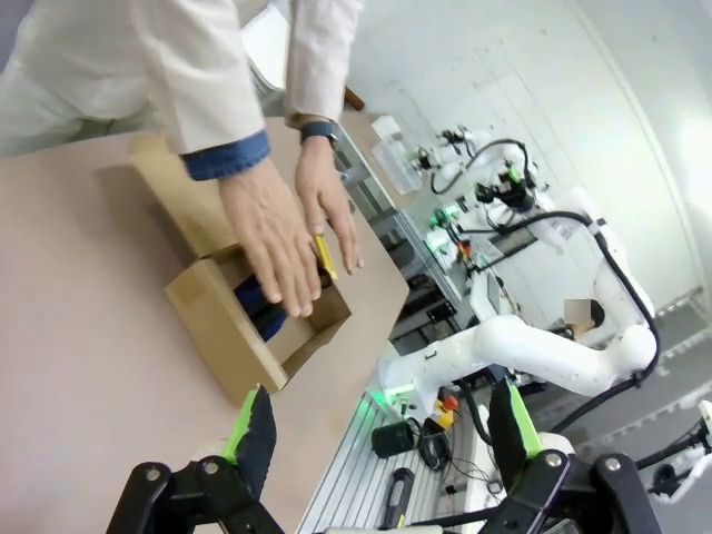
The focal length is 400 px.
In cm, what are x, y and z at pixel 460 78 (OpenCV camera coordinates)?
(83.7, -157.6, 292.9)

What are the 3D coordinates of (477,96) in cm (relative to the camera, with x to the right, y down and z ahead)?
(97.8, -142.8, 293.9)

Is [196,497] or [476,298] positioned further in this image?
[476,298]

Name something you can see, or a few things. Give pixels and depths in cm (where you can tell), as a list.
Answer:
- pouch (259,306)
- box (228,323): 45.0 cm

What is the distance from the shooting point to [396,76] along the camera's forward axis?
121.05 inches

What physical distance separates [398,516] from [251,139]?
32.39 inches

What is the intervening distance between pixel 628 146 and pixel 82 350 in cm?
356.8

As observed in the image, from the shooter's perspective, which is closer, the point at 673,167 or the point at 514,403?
the point at 514,403

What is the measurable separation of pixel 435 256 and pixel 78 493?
1.812m

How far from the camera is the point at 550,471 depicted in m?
0.087

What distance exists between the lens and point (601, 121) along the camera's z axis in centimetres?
265.7

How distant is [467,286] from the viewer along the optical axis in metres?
2.213

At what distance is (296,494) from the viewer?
49.1cm

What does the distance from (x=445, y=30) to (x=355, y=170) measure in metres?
1.778

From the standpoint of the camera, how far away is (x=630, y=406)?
2.544 metres

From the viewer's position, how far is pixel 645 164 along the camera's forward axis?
263.6 centimetres

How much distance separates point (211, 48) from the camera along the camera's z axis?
1.002 feet

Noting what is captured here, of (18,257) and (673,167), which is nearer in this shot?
(18,257)
